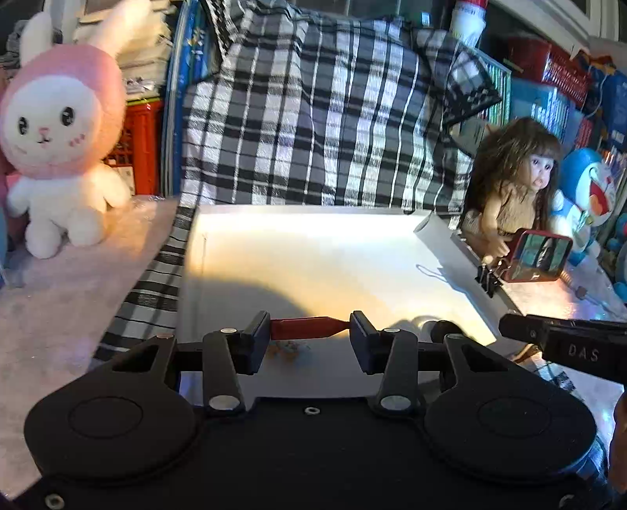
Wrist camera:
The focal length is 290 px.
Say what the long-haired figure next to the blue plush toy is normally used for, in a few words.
playing with, as a doll
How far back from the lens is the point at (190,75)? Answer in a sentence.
I'd estimate 30.5 cm.
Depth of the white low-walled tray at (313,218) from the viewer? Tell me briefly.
33.4 cm from the camera.
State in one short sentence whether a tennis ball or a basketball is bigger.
A basketball is bigger than a tennis ball.
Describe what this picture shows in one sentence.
A black two-fingered gripper holds a small red object over a white tray, with a checked cloth behind it and a plush rabbit, a doll and other toys around it.
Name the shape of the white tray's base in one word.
rectangular
